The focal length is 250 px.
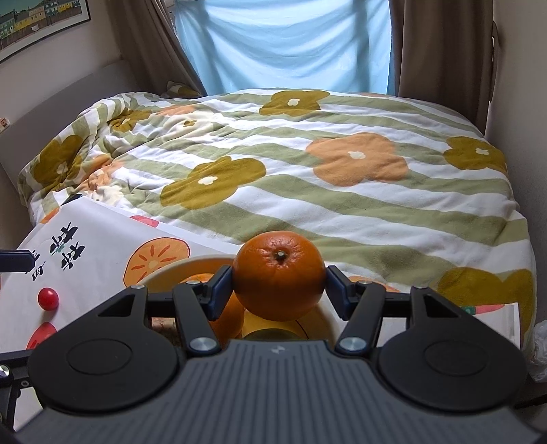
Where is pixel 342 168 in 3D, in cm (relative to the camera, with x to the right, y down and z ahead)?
(16.9, -10.9, 63.4)

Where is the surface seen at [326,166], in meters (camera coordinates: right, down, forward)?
(0.129, -0.115, 0.645)

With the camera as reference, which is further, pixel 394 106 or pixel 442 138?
pixel 394 106

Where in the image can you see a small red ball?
(47, 298)

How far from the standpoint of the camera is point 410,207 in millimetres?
507

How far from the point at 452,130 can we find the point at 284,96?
711mm

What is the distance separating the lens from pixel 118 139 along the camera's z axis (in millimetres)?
983

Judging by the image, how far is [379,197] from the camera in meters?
0.545

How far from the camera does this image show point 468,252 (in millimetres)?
385

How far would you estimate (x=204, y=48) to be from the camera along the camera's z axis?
1.348 meters

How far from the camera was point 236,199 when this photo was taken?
57.9cm

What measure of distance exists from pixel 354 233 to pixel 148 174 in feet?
2.285

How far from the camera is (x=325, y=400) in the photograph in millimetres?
39

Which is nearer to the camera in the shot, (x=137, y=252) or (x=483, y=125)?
(x=137, y=252)

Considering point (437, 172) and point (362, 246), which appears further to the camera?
point (437, 172)

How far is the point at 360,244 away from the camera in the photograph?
459 millimetres

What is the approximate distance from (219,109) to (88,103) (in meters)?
0.878

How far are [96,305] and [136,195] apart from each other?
583mm
